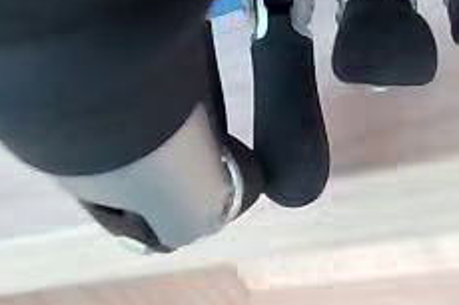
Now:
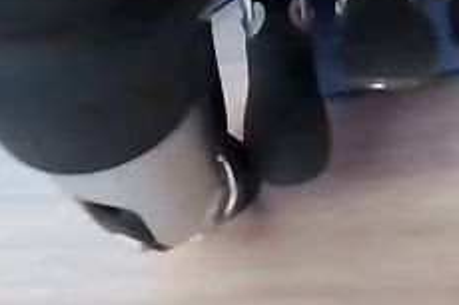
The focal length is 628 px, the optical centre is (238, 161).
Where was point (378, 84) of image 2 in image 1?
moved
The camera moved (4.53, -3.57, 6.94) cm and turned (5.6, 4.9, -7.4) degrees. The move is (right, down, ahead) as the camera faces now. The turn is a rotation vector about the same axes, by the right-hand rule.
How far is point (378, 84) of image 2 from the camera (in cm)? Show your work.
In image 1: it moved, so can't triangulate
Estimated depth ≈ 11.4 cm
